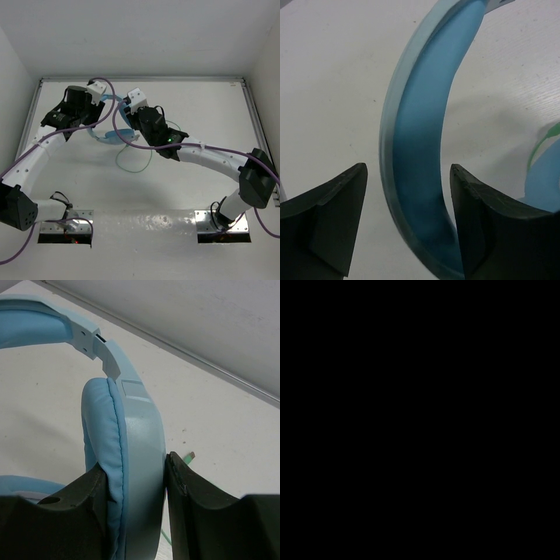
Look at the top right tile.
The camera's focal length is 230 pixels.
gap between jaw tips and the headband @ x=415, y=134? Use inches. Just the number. 1.7
